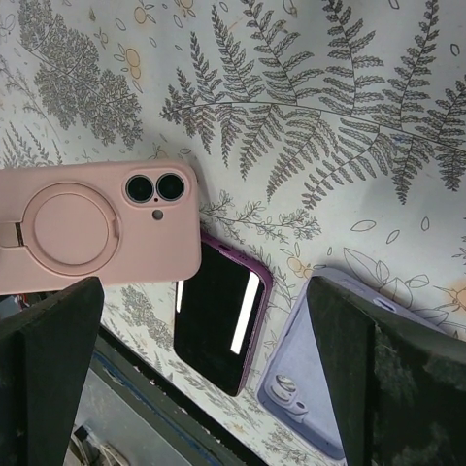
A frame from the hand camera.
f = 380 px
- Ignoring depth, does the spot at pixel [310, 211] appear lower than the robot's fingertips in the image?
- nope
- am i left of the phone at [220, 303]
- yep
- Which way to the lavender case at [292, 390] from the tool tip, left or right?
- right
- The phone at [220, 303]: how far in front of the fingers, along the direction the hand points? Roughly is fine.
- about 5 cm
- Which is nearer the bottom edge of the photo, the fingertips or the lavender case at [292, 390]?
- the lavender case at [292, 390]
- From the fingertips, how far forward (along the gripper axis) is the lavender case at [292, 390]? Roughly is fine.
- about 1 cm
